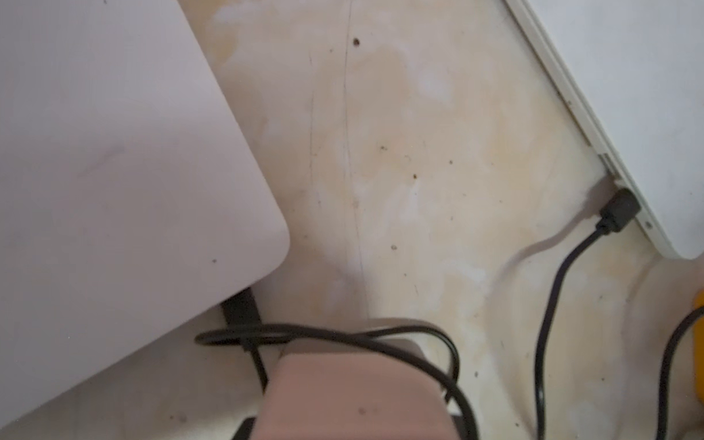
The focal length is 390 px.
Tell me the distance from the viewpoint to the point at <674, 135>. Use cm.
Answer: Along the camera's viewing axis, the point at <674, 135> is 15.3 centimetres out.
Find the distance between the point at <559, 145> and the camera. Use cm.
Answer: The point at <559, 145> is at a depth of 15.3 centimetres.
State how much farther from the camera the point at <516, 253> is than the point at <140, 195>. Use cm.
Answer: The front-to-back separation from the point at <140, 195> back to the point at <516, 253> is 4.6 centimetres.
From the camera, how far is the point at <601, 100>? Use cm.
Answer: The point at <601, 100> sits 14.4 centimetres from the camera.
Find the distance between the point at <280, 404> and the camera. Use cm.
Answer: Relative to the camera, the point at <280, 404> sits at a depth of 7.7 centimetres.
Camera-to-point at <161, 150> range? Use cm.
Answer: The range from the camera to the point at <161, 150> is 10.2 centimetres.
